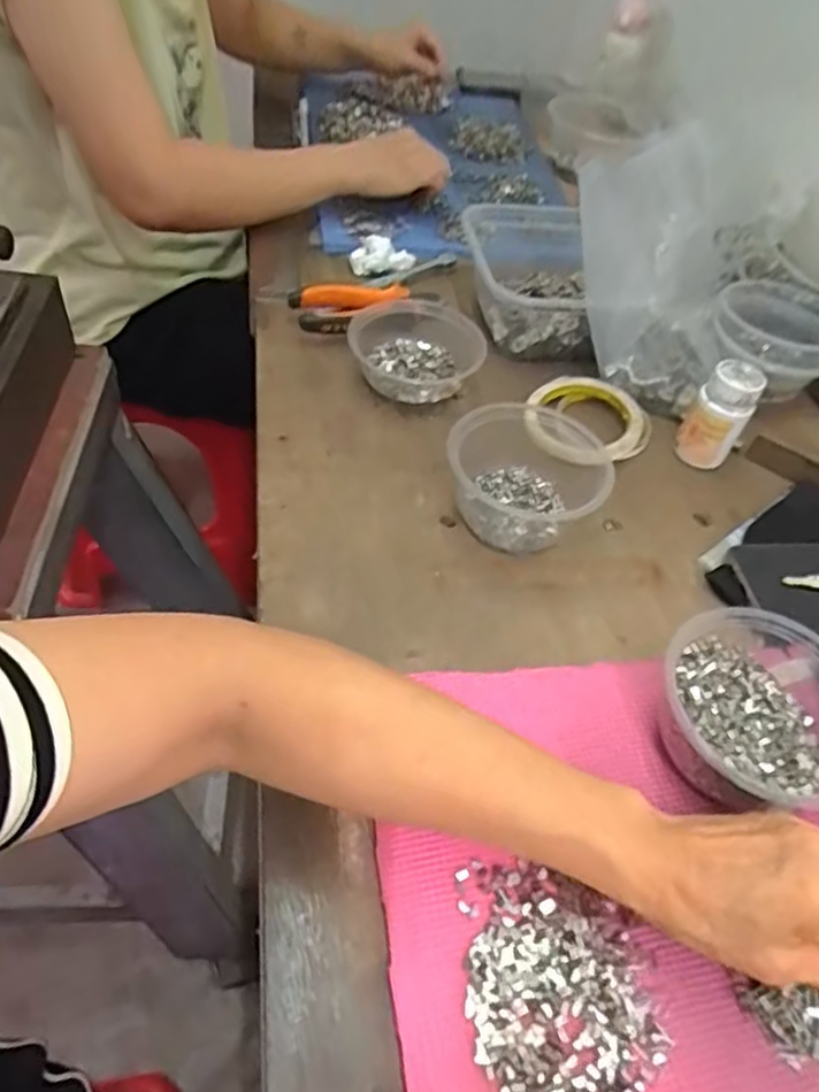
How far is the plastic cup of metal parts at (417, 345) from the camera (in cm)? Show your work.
Edge pixels: (347, 343), (487, 344)
Real span ≈ 12.3 cm
Apparent span = √((487 − 347)² + (344 − 343)²) = 140 px
Focal length ≈ 730 px
Depth = focal length × real span ÷ apparent span = 730 × 12.3 ÷ 140 = 64.1 cm
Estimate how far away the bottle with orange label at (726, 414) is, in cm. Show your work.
Edge pixels: (750, 363), (688, 465)
Real span ≈ 9.8 cm
Apparent span = √((750 − 688)² + (465 − 363)²) = 119 px
Depth = focal length × real span ÷ apparent span = 730 × 9.8 ÷ 119 = 60.1 cm
